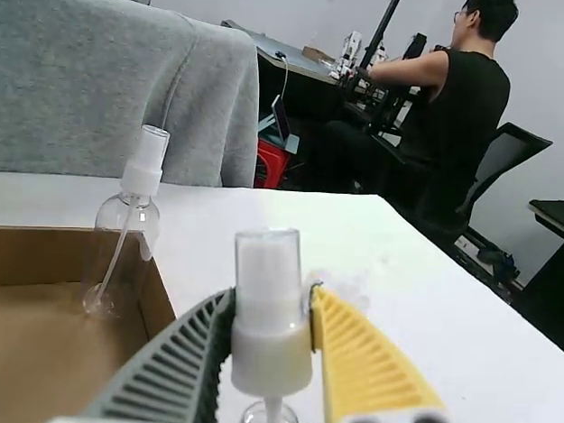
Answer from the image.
The z-distance from the camera to the spot at pixel 511,243 is 238.7 centimeters.
Comparing the spot at pixel 551,196 and the spot at pixel 230,53, the smaller distance from the camera belongs to the spot at pixel 230,53.
Measured from the camera, the spot at pixel 225,179 is 60.5 centimeters away.
From the lens, the spot at pixel 556,74 is about 225.6 centimeters away.
A string stretched from the spot at pixel 225,179 to the spot at pixel 556,74 would measure 241.0 centimeters.
The distance between the camera and the spot at pixel 0,303 comes out to 29.1 centimeters.
The camera is separated from the spot at pixel 248,359 by 11.3 centimeters.
